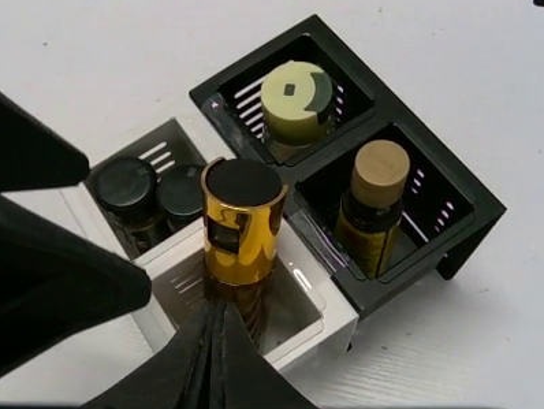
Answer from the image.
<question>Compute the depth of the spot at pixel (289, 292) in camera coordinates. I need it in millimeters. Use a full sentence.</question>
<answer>From the lens, the spot at pixel (289, 292) is about 334 mm away.</answer>
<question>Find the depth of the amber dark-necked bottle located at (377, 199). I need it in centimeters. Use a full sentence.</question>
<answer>From the lens, the amber dark-necked bottle located at (377, 199) is about 29.1 cm away.</answer>
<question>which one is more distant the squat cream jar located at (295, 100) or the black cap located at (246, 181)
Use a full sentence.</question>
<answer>Of the squat cream jar located at (295, 100) and the black cap located at (246, 181), the camera is farther from the squat cream jar.</answer>
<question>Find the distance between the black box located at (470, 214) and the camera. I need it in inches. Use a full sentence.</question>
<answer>The camera sees the black box located at (470, 214) at a depth of 12.5 in.</answer>
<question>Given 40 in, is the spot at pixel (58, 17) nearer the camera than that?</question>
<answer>yes</answer>
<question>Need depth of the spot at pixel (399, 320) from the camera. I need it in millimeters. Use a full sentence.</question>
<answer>The estimated depth of the spot at pixel (399, 320) from the camera is 422 mm.</answer>
